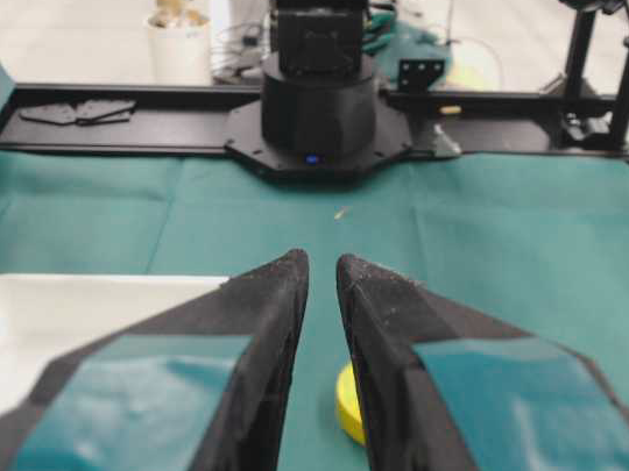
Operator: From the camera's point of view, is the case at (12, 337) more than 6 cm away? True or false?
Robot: true
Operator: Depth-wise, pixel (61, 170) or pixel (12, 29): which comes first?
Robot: pixel (61, 170)
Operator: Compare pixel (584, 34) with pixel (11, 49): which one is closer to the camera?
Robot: pixel (584, 34)
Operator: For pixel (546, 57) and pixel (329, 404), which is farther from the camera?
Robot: pixel (546, 57)
